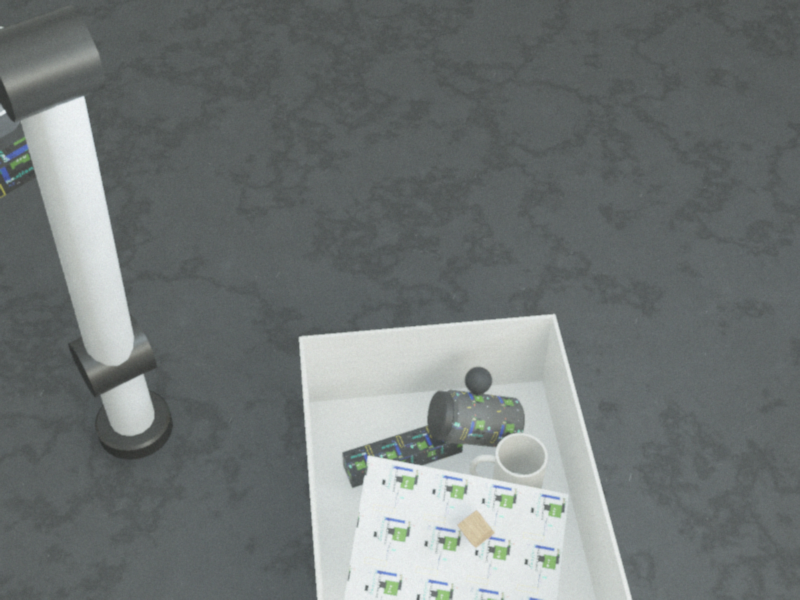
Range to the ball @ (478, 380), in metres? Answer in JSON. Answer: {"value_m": 1.68}
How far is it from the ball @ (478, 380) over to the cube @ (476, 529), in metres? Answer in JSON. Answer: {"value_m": 0.25}
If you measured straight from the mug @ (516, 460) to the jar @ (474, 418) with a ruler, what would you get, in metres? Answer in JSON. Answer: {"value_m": 0.10}
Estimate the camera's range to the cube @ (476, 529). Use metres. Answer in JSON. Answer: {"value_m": 1.52}
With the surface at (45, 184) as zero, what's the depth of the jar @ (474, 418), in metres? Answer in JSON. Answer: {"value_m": 0.41}
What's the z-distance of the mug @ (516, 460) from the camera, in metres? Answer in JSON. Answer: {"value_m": 1.71}
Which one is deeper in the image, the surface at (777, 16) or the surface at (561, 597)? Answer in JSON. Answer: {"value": "surface at (777, 16)"}
